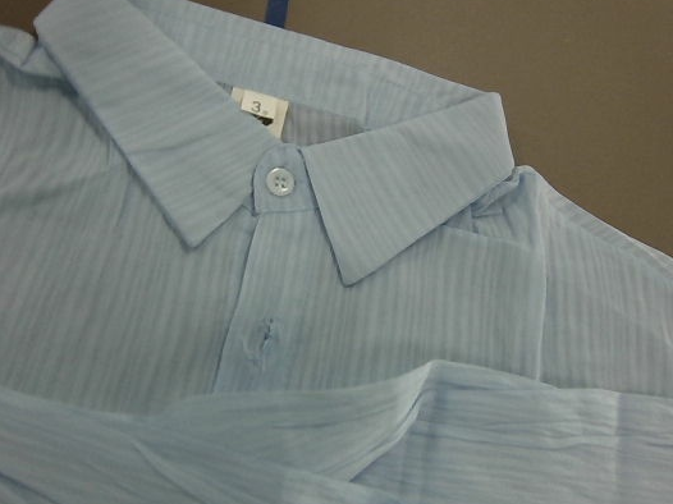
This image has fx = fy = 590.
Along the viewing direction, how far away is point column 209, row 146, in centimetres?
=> The camera is separated from point column 209, row 146 by 25.0 cm.
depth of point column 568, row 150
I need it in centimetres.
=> Along the camera's viewing axis, point column 568, row 150 is 29.9 cm out.
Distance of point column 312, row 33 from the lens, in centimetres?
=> In this image, the depth of point column 312, row 33 is roughly 28.8 cm.
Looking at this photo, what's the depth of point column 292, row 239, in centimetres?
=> The distance between the camera and point column 292, row 239 comes out to 24.5 cm.
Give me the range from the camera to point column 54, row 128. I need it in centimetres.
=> Along the camera's viewing axis, point column 54, row 128 is 24.0 cm out.
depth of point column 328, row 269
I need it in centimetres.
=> The range from the camera to point column 328, row 269 is 24.6 cm.
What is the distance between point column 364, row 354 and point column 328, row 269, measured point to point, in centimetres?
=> The vector from point column 364, row 354 to point column 328, row 269 has a length of 3.8 cm.
